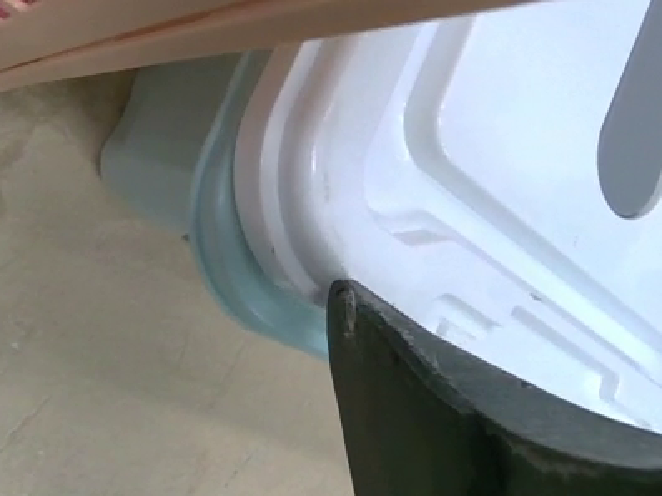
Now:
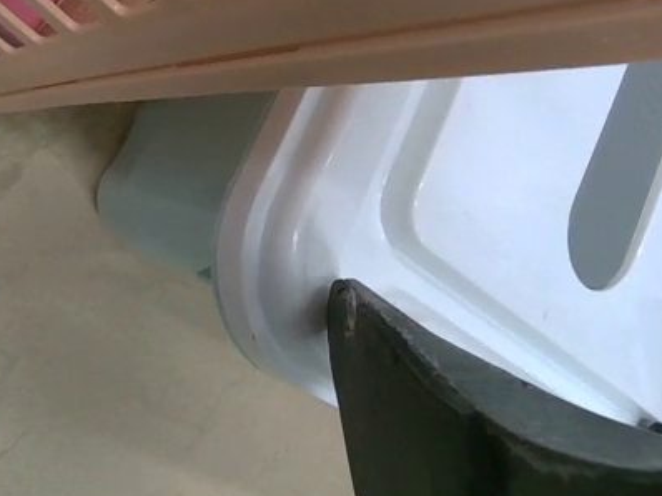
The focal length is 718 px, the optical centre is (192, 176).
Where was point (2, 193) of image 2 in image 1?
[6, 171]
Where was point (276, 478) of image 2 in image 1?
[301, 430]
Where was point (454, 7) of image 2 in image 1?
out of view
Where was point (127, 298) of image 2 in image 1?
[138, 264]
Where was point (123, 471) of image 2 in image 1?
[147, 431]
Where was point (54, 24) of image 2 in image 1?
[4, 5]
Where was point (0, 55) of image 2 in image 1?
out of view
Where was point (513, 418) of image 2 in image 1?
on the gripper
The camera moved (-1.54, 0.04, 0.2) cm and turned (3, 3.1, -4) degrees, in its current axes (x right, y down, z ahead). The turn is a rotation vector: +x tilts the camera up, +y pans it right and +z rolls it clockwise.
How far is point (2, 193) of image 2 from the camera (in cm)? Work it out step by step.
In image 1: (6, 171)
Lens distortion: small
Without the rotation = (6, 171) rotated by (-3, -3.1, 4) degrees = (-37, 194)
Parallax in x = -37 − 2 = -39 px
Pixels from centre = -37 − 192 = -229 px
Depth = (focal length × move right − pixels from centre × move ahead) ÷ parallax = (718 × (-1.54) − (-229) × 0.2) ÷ (-39) = (-1105.72 − (-45.8)) ÷ (-39) = -1059.92 ÷ (-39) = 27.2 cm
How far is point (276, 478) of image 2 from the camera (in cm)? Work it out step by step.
In image 1: (301, 430)
Lens distortion: small
Without the rotation = (301, 430) rotated by (-3, -3.1, 4) degrees = (244, 477)
Parallax in x = 244 − 276 = -32 px
Pixels from centre = 244 − 192 = 52 px
Depth = (focal length × move right − pixels from centre × move ahead) ÷ parallax = (718 × (-1.54) − 52 × 0.2) ÷ (-32) = (-1105.72 − 10.4) ÷ (-32) = -1116.12 ÷ (-32) = 34.9 cm
